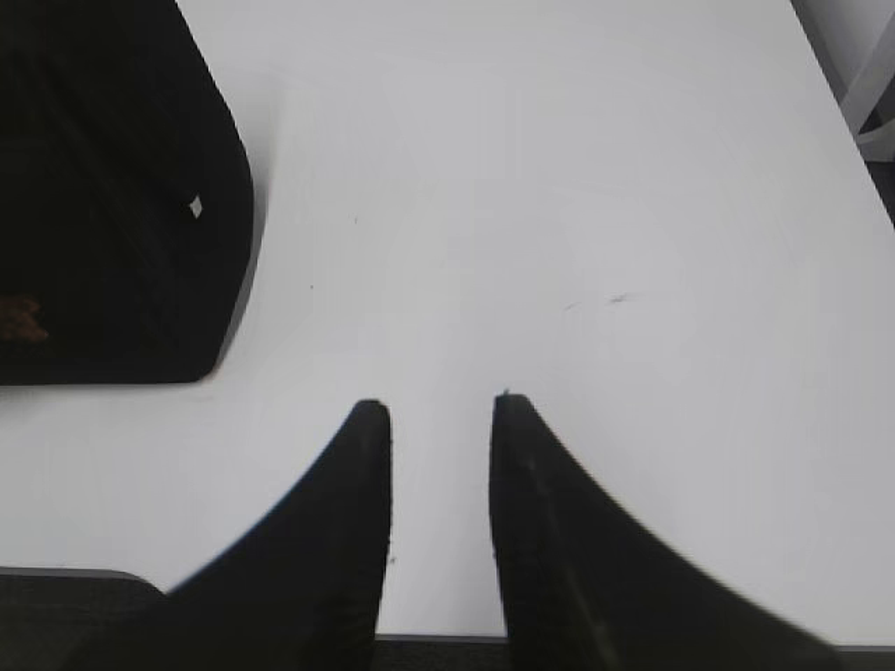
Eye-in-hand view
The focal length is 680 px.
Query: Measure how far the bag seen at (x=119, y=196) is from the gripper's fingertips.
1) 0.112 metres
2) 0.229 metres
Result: 2
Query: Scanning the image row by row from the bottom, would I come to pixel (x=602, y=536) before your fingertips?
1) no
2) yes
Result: 2
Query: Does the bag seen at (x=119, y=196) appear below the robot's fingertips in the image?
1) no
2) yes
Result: 1
